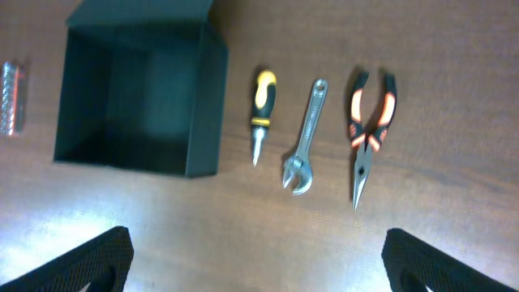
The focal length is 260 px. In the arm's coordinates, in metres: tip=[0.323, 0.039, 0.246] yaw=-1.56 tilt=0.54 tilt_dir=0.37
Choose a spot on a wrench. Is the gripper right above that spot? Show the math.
Wrench: at (298, 169)
Spot straight below the gripper: (298, 187)
Offset right in the picture ≈ -0.001 m
Offset up in the picture ≈ 0.024 m
Picture right, in the arm's axes = (cos(yaw), sin(yaw)) = (cos(-1.56), sin(-1.56)) = (0.011, -1.000)
Picture up, in the arm's axes = (-sin(yaw), cos(yaw)) = (1.000, 0.011)
Move = offset right · picture right + offset up · picture up = -0.001 · (0.011, -1.000) + 0.024 · (1.000, 0.011) = (0.024, 0.001) m
New position = tip + move = (0.323, 0.039) + (0.024, 0.001) = (0.347, 0.040) m
Length of the move = √(0.024² + 0.001²) = 0.024 m
Lined up (within 0.02 m)? 0.024 ≥ 0.02, so no
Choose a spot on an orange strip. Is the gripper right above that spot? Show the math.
Orange strip: at (388, 112)
Spot straight below the gripper: (298, 187)
Offset right in the picture ≈ 0.106 m
Offset up in the picture ≈ 0.092 m
Picture right, in the arm's axes = (cos(yaw), sin(yaw)) = (cos(-1.56), sin(-1.56)) = (0.011, -1.000)
Picture up, in the arm's axes = (-sin(yaw), cos(yaw)) = (1.000, 0.011)
Move = offset right · picture right + offset up · picture up = 0.106 · (0.011, -1.000) + 0.092 · (1.000, 0.011) = (0.093, -0.105) m
New position = tip + move = (0.323, 0.039) + (0.093, -0.105) = (0.416, -0.066) m
Length of the move = √(0.093² + (-0.105)²) = 0.140 m
Lined up (within 0.02 m)? 0.140 ≥ 0.02, so no
